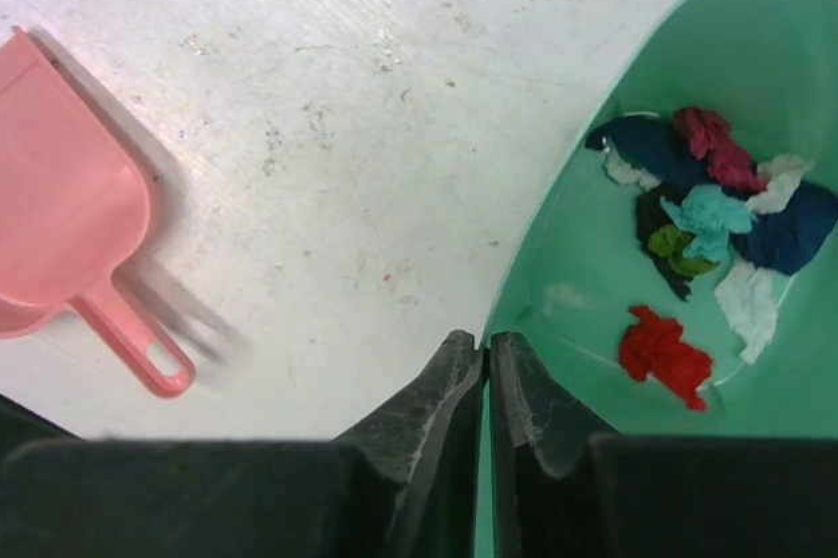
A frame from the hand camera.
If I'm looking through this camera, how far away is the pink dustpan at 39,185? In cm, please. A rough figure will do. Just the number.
34
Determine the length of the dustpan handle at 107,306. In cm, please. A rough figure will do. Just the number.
8
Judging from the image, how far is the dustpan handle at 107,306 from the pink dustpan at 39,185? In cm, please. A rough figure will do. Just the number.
8
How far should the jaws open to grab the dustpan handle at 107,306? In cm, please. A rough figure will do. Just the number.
3
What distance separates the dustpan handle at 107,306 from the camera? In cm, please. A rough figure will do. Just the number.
33
